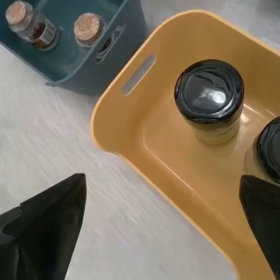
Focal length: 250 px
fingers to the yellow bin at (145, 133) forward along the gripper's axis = 164 millimetres.
